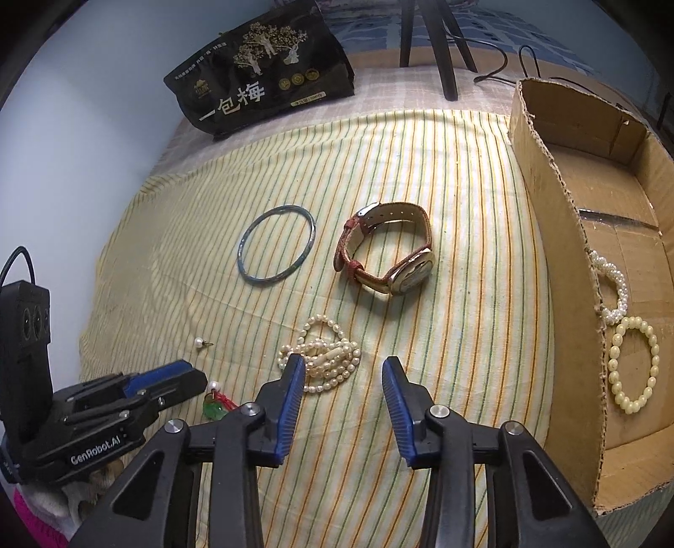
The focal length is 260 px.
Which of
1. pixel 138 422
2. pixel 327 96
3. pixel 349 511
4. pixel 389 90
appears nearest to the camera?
pixel 138 422

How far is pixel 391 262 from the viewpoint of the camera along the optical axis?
0.160 metres

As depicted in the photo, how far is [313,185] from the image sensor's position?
208 mm

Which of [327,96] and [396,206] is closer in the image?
[396,206]

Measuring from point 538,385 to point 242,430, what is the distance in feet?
0.475

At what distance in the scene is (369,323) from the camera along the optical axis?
152 millimetres

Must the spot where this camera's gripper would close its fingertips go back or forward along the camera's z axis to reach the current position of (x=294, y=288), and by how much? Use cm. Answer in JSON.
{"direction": "forward", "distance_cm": 4.7}

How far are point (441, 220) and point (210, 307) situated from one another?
190 mm

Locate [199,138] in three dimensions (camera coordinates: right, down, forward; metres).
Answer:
(-0.254, -0.280, 0.359)

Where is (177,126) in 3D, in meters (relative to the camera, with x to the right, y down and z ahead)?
(-0.378, -0.391, 0.425)

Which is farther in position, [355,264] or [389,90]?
[389,90]

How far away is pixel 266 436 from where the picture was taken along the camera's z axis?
67mm

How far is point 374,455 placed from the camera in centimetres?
12.3

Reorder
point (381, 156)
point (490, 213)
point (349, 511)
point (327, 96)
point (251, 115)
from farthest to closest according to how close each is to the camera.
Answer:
point (251, 115)
point (327, 96)
point (381, 156)
point (490, 213)
point (349, 511)

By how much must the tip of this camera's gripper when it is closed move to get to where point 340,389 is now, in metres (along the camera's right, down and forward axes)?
(-0.001, 0.020, 0.015)

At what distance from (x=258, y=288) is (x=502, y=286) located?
16.7cm

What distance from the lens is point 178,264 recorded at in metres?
0.231

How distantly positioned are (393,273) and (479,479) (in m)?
0.128

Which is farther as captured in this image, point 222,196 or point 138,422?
point 222,196

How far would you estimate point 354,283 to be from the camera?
163 millimetres

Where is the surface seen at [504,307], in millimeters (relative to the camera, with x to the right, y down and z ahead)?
(95, 8, 127)

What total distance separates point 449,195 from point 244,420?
17.9 centimetres

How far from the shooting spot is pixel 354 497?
0.117 meters

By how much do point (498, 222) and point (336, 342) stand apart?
0.433 ft

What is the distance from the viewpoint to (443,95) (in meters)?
0.215

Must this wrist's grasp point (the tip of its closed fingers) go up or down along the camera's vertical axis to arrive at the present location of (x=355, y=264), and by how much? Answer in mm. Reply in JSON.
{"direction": "up", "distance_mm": 52}

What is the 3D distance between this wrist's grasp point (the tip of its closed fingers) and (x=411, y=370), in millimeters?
39
